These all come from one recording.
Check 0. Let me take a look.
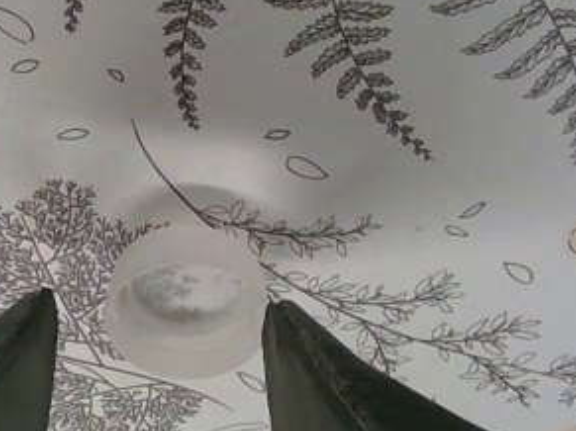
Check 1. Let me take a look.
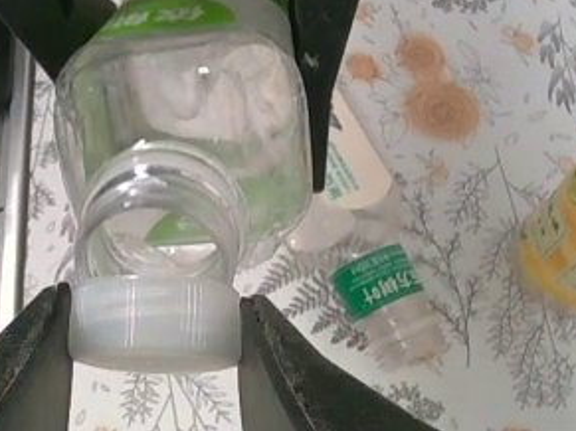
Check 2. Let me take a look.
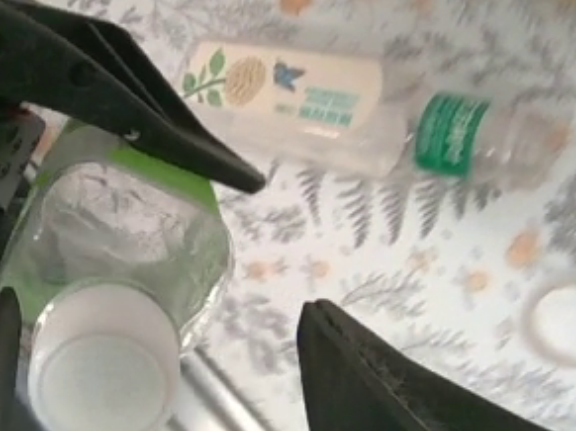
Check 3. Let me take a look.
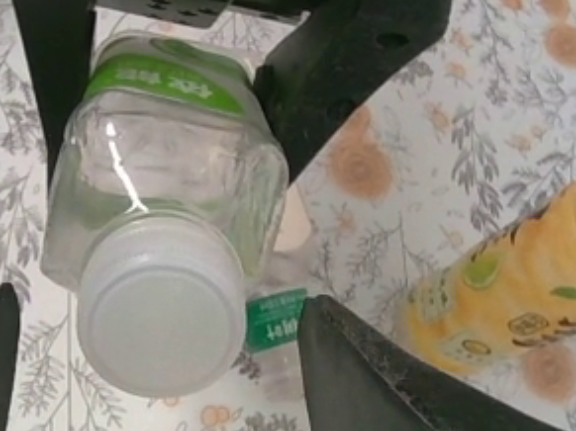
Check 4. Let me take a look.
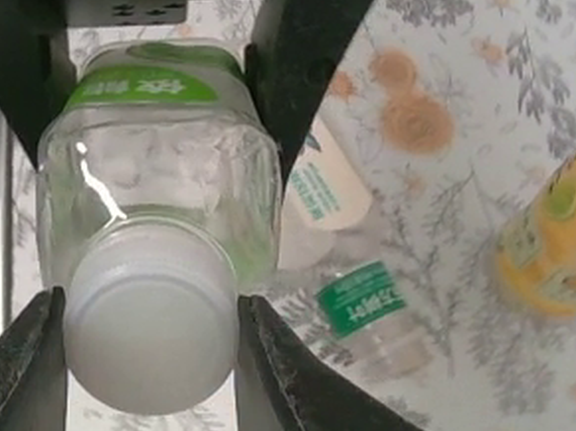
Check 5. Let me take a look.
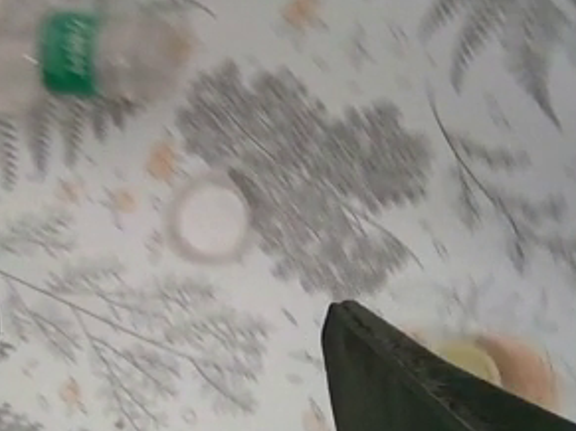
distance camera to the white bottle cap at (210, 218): 36.3 centimeters
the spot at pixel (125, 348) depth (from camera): 36.2 centimeters
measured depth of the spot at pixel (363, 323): 13.0 centimeters
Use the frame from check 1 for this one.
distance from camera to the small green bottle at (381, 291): 40.0 centimeters
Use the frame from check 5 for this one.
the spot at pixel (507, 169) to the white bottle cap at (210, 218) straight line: 13.0 centimeters
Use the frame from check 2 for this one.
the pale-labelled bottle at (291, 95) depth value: 41.3 centimeters
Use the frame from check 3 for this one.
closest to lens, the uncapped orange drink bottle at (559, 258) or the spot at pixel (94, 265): the spot at pixel (94, 265)
